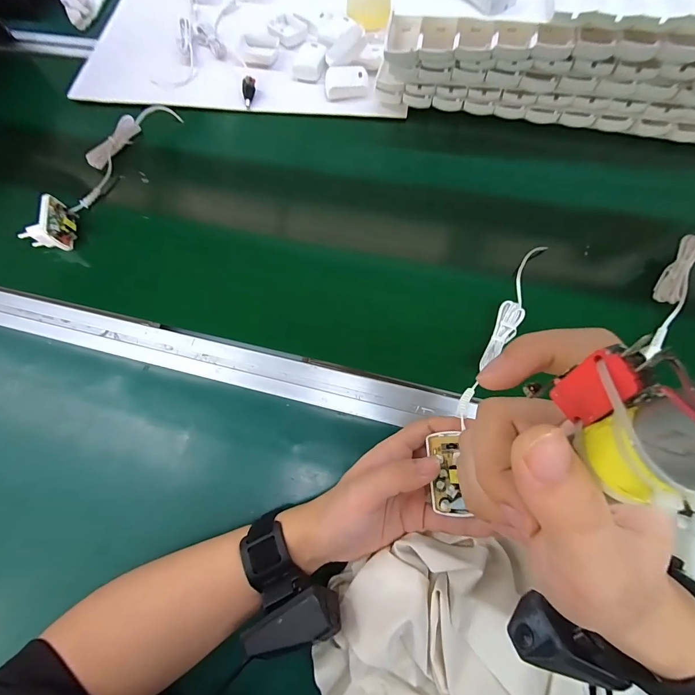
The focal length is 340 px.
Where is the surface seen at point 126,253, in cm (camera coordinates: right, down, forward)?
(-30.1, -12.8, 45.5)

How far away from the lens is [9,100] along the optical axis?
0.626 m

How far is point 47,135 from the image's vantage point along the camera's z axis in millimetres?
689

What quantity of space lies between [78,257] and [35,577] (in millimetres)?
1052

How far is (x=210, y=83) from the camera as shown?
19.72 inches

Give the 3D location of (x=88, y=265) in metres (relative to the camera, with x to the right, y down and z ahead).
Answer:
(-0.354, -0.112, 0.456)

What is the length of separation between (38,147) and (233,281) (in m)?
0.570

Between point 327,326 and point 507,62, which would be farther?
point 327,326

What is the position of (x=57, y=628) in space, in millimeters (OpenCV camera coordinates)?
(-212, 204, 247)

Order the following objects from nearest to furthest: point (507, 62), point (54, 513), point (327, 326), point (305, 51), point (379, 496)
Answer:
point (379, 496)
point (507, 62)
point (305, 51)
point (327, 326)
point (54, 513)

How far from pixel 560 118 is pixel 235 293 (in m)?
0.510

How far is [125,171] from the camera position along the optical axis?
467 mm

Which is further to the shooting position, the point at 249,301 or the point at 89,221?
the point at 249,301

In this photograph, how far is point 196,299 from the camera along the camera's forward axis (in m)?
0.515

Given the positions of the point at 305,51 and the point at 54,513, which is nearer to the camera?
the point at 305,51

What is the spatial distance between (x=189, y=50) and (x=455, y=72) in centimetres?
41.1

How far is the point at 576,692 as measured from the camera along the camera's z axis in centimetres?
26.1

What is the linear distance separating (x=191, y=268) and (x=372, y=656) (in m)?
0.490

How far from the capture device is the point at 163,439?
1.128 ft

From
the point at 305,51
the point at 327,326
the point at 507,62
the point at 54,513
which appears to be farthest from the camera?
the point at 54,513

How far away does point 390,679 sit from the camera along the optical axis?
260 millimetres

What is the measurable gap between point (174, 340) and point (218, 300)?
17.0 cm

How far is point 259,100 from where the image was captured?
0.489m
